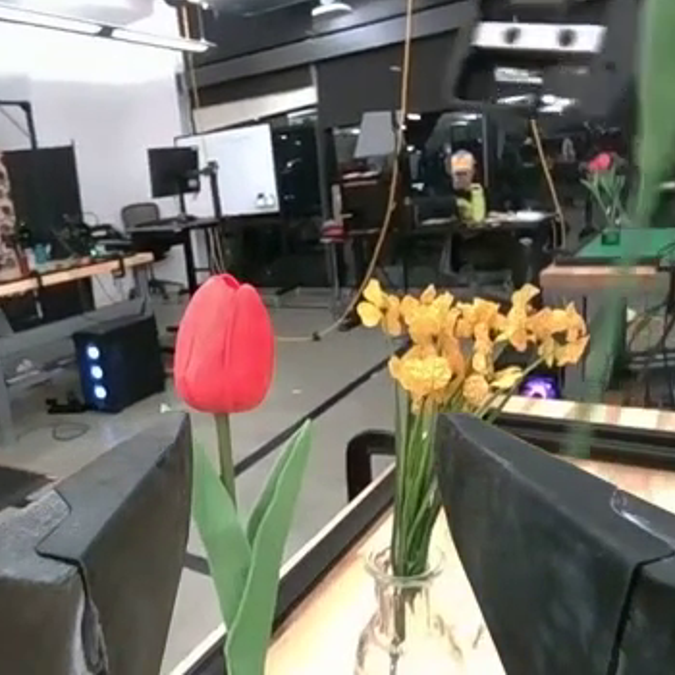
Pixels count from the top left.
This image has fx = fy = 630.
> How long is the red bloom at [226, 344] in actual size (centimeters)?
4.8
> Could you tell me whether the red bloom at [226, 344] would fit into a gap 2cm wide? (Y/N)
N.
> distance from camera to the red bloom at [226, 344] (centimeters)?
20.6
